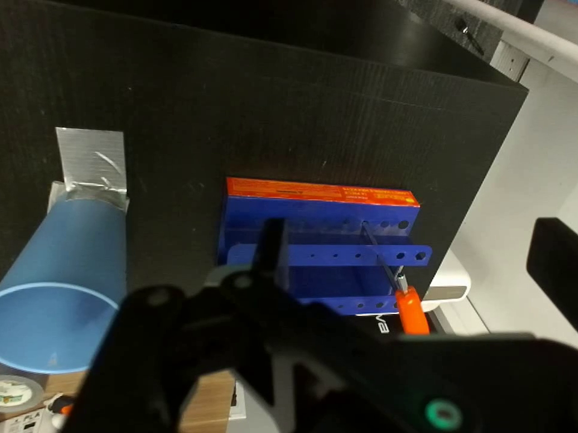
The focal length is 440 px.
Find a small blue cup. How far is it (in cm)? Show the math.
Location: (43, 319)
Edges: (17, 368), (100, 200)
Size in pixels = sqrt((100 - 17)^2 + (368 - 200)^2) = 187 px
Physical size: about 12.8 cm
Depth = focal length * physical size / size in pixels = 440 * 12.8 / 187 = 30.1 cm
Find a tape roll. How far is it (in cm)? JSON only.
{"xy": [5, 391], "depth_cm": 75.6}
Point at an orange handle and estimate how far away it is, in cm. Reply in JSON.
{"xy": [409, 304], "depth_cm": 30.0}
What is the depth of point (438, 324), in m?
1.57
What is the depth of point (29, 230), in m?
0.37
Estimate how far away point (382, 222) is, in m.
0.40
